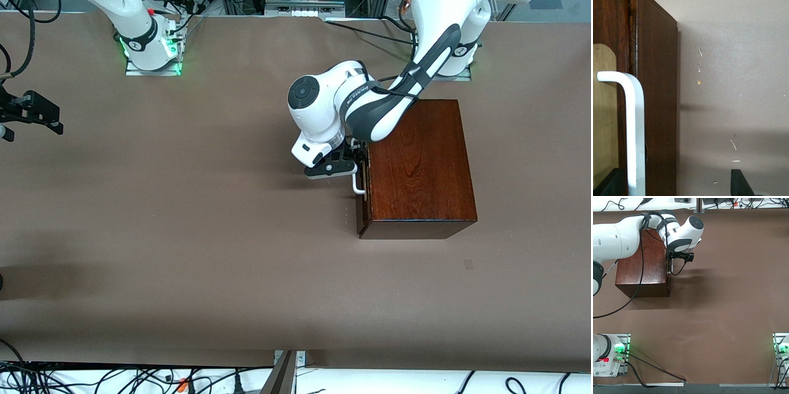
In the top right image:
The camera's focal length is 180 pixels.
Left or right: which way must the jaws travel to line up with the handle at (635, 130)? left
